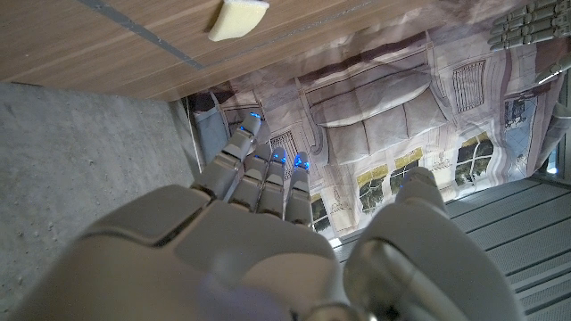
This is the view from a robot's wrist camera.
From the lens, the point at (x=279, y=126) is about 873 millimeters away.
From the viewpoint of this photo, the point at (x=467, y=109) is 924 millimeters away.
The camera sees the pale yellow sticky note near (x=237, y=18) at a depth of 334 millimeters.
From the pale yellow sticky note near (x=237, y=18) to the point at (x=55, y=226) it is 429 millimeters.
